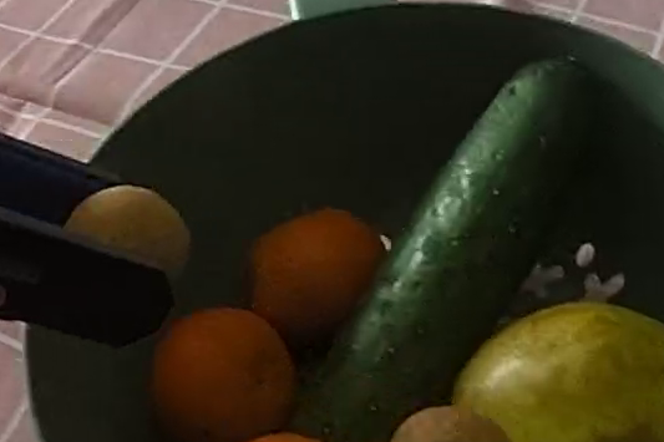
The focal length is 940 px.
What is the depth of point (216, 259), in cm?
28.8
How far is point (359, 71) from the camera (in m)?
0.285
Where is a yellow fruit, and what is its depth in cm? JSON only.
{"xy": [598, 391], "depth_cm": 22.3}
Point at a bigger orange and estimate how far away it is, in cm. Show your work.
Pixel: (224, 380)
Opposite edges: (155, 417), (282, 341)
Apparent size = √((282 - 155)² + (417 - 341)²) = 148 px
True size ≈ 4.2 cm
Depth = focal length · true size / apparent size = 940 · 4.2 / 148 = 26.7 cm
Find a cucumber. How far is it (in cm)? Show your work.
Pixel: (474, 239)
Opposite edges: (406, 227), (515, 296)
Apparent size = √((515 - 406)² + (296 - 227)²) = 129 px
True size ≈ 3.5 cm
Depth = focal length · true size / apparent size = 940 · 3.5 / 129 = 25.5 cm
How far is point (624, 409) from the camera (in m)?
0.222
